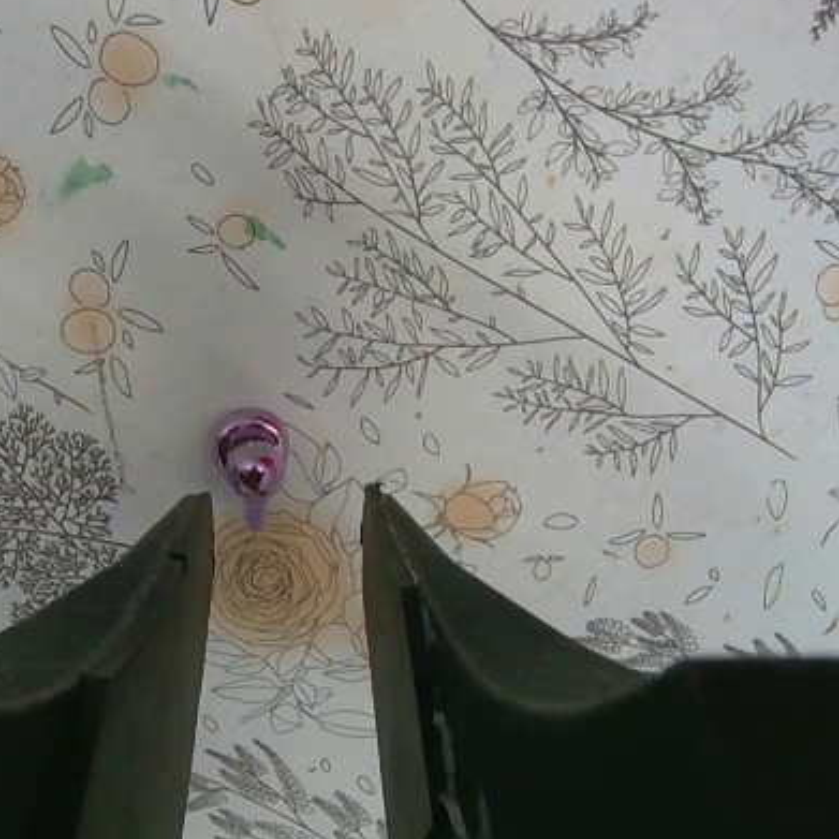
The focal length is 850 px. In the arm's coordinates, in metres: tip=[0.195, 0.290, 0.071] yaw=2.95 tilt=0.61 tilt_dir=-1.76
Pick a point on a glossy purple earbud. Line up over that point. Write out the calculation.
Glossy purple earbud: at (254, 443)
Spot straight below the gripper: (291, 422)
Error right in the image ≈ -0.008 m
Error up in the image ≈ -0.005 m
Image right, in the arm's axes = (cos(yaw), sin(yaw)) = (cos(2.95), sin(2.95)) = (-0.982, 0.190)
Image up, in the arm's axes = (-sin(yaw), cos(yaw)) = (-0.190, -0.982)
Move = error right * image right + error up * image up = -0.008 * (-0.982, 0.190) + (-0.005) * (-0.190, -0.982) = (0.009, 0.003) m
New position = tip + move = (0.195, 0.290) + (0.009, 0.003) = (0.204, 0.293) m
Length of the move = sqrt(0.009^2 + 0.003^2) = 0.009 m
Lined up to begin with (within 0.02 m)? 0.009 < 0.02, so yes
